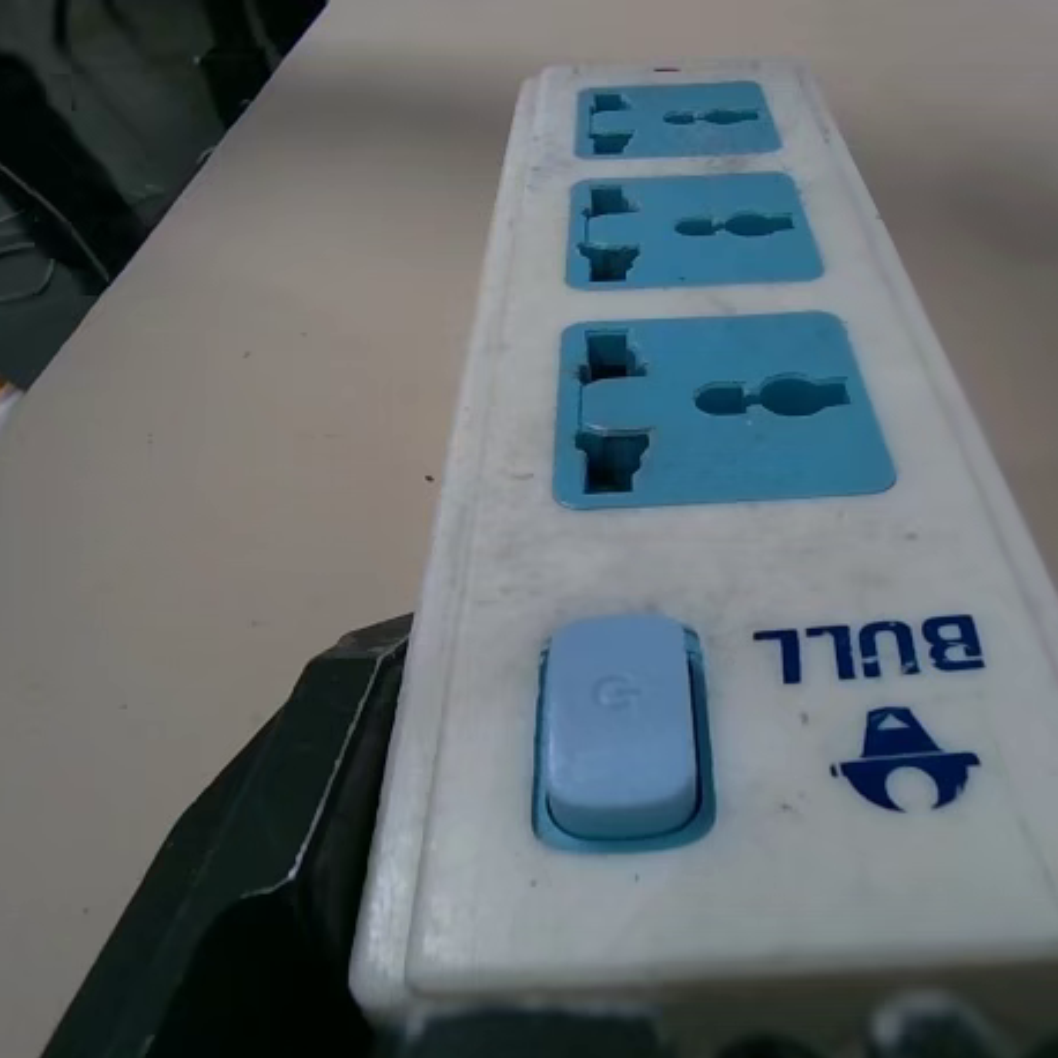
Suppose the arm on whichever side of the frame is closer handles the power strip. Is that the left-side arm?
no

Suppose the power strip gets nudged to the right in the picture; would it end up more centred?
no

